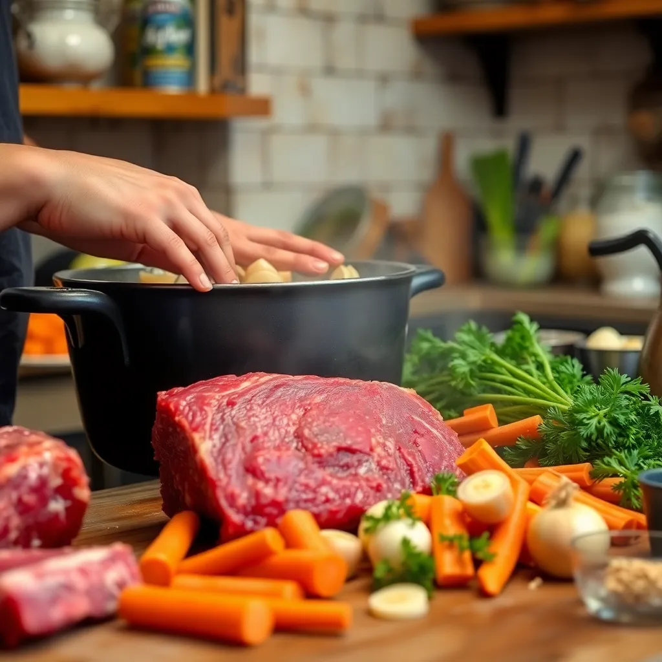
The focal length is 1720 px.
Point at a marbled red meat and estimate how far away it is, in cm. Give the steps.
Pixel: (295, 447)
Edges: (155, 452), (459, 445)
Size in the image = sqrt((459 - 155)^2 + (452 - 445)^2) = 304 px
Real size: about 21.2 cm
Depth = focal length * real size / size in the image = 1720 * 21.2 / 304 = 119.9 cm
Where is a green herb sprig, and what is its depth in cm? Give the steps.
Pixel: (407, 570)
Edges: (373, 575), (434, 565)
Size in the image = sqrt((434 - 373)^2 + (575 - 565)^2) = 62 px
Real size: about 3.9 cm
Depth = focal length * real size / size in the image = 1720 * 3.9 / 62 = 108.2 cm
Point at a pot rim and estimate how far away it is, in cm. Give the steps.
Pixel: (236, 286)
Edges: (53, 278), (434, 267)
Size in the image = sqrt((434 - 53)^2 + (278 - 267)^2) = 381 px
Real size: about 29.0 cm
Depth = focal length * real size / size in the image = 1720 * 29.0 / 381 = 130.9 cm
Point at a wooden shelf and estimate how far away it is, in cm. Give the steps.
Pixel: (136, 103)
Edges: (21, 99), (269, 107)
Size in the image = sqrt((269 - 21)^2 + (107 - 99)^2) = 248 px
Real size: about 37.0 cm
Depth = focal length * real size / size in the image = 1720 * 37.0 / 248 = 256.6 cm
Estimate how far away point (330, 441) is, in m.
1.197
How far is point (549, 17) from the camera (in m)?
2.917
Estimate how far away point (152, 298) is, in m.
1.285
